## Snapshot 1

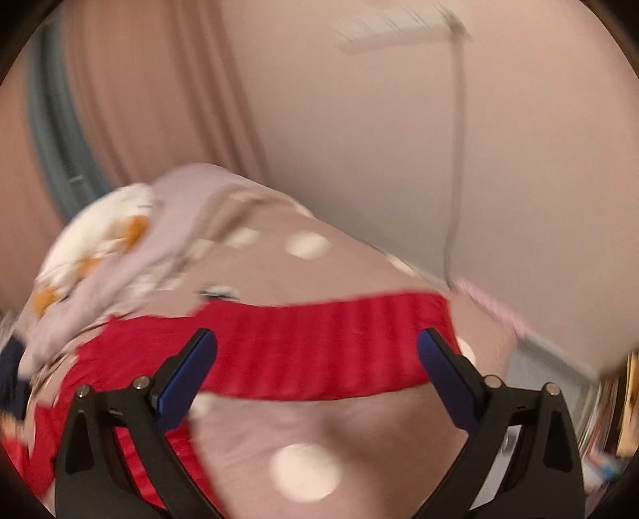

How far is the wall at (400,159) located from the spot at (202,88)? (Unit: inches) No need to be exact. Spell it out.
Forty-four inches.

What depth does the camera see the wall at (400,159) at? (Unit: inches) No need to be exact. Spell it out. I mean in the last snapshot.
Twenty-six inches.

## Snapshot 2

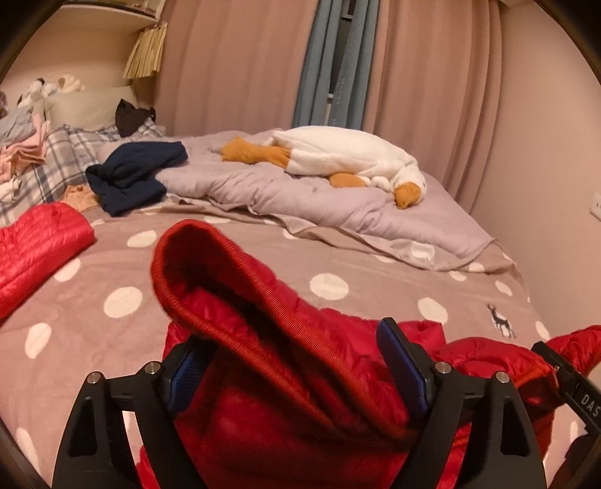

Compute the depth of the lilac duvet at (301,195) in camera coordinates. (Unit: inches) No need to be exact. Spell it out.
Twenty inches.

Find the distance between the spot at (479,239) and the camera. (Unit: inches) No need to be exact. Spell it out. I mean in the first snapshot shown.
Twenty-three inches.

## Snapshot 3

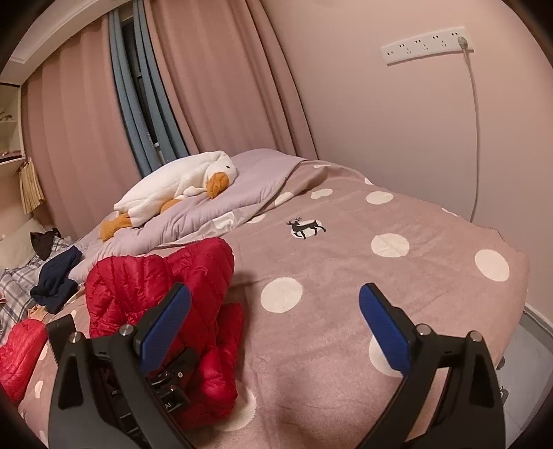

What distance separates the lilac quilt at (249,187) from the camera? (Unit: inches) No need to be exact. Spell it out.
Twenty-eight inches.

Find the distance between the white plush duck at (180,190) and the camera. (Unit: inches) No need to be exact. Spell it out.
Thirty inches.

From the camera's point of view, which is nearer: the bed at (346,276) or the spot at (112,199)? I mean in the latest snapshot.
The bed at (346,276).

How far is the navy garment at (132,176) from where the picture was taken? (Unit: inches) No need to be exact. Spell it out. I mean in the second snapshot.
Twenty inches.

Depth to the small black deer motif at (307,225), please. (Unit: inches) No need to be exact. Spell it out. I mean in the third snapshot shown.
Eighteen inches.

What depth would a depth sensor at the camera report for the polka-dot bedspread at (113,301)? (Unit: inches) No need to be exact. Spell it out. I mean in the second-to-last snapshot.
Ten inches.

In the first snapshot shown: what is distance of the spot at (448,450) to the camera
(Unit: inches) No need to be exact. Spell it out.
Six inches.

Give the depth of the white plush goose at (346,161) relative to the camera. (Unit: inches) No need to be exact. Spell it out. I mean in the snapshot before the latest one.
Twenty-six inches.

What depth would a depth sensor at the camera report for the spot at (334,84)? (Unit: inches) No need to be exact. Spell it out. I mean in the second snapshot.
Forty inches.

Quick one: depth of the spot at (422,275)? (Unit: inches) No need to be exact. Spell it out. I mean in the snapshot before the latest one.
Eighteen inches.

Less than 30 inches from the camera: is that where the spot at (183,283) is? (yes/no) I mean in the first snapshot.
Yes.

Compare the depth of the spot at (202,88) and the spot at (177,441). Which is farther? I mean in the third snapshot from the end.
The spot at (202,88).

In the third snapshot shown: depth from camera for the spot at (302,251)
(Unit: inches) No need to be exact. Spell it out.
Fifteen inches.

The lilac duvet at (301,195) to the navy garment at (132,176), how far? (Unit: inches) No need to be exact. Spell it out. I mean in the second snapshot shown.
Twenty inches.

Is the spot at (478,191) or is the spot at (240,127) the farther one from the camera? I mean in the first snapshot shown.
The spot at (240,127).

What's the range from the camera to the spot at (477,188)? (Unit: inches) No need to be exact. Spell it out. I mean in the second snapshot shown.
Forty-two inches.

